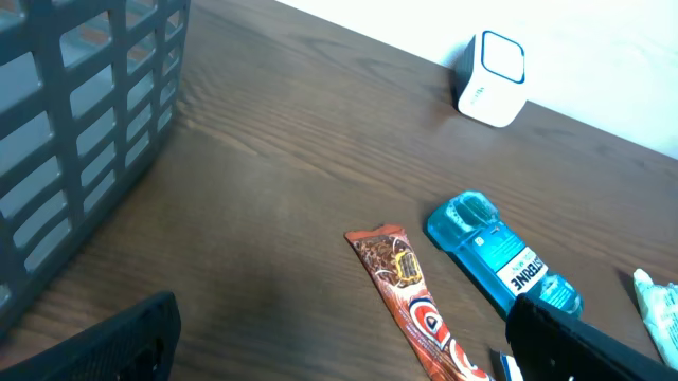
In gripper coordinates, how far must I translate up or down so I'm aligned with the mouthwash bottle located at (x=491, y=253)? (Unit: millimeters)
99 mm down.

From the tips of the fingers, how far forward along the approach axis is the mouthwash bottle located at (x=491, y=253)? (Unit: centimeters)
16.2 cm.

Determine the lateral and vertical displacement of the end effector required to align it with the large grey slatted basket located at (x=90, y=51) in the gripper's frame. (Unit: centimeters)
9.6 cm left, 6.3 cm up.

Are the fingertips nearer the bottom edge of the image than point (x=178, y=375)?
No.

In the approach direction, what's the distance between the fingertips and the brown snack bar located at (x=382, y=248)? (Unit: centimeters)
14.9 cm.

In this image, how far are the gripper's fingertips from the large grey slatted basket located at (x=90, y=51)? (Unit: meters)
0.135 m.

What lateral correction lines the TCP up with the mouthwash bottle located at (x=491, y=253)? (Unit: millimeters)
125 mm right.

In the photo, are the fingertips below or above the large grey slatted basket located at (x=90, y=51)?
Below.

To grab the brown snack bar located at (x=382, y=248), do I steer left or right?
Right.

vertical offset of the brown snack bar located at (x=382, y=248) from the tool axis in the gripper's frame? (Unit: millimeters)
84 mm down.

